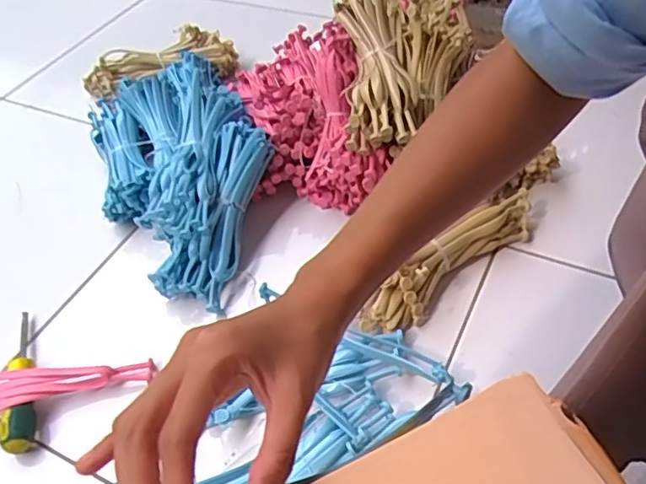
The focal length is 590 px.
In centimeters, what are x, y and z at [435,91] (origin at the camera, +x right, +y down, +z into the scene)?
(12.0, -16.0, 62.9)

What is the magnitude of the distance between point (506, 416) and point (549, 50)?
0.606ft

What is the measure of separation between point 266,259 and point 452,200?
0.477 metres

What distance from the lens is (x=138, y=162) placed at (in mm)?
689

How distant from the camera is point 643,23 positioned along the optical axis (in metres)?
0.275

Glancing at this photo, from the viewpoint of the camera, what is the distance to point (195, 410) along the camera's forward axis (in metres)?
0.242

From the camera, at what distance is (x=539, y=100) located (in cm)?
33.8

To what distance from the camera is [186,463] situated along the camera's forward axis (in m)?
0.237

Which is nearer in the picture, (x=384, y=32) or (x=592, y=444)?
(x=592, y=444)

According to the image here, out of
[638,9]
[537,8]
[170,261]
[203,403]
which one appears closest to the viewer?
[203,403]

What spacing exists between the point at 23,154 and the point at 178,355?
2.225 ft

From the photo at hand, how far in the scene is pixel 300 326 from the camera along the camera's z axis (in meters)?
0.283

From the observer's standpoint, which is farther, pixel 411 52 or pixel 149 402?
pixel 411 52

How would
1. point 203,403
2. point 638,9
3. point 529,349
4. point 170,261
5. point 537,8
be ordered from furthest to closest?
1. point 170,261
2. point 529,349
3. point 537,8
4. point 638,9
5. point 203,403

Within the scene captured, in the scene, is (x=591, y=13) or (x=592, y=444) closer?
(x=592, y=444)

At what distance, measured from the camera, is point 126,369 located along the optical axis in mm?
568

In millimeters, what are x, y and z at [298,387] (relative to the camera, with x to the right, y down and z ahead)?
(-11, 64, 262)

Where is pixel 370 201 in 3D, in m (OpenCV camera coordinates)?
(0.026, -0.022, 0.325)

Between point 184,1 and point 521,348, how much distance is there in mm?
924

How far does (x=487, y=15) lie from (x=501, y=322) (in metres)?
0.523

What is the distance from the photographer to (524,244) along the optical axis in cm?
64.3

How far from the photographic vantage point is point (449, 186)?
32.6 cm

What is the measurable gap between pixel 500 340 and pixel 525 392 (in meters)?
0.314
